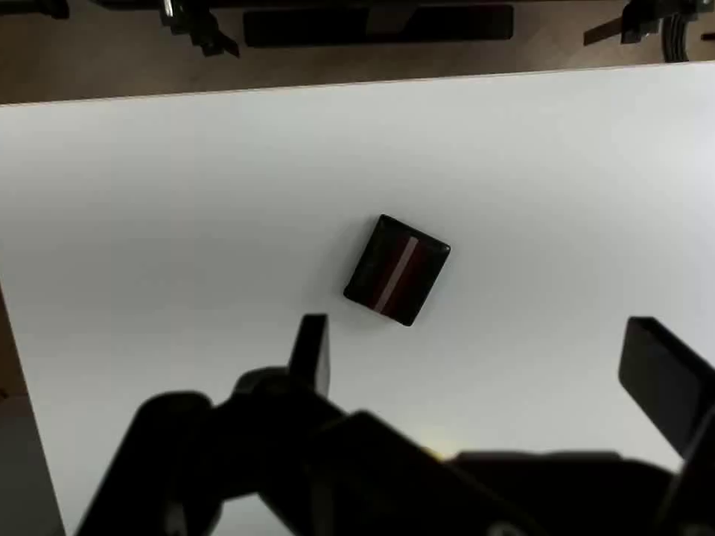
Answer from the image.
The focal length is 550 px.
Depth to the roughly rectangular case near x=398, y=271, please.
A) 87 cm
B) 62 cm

B)

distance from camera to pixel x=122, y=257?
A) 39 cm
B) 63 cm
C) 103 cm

B)

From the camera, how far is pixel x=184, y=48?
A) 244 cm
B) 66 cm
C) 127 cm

C)

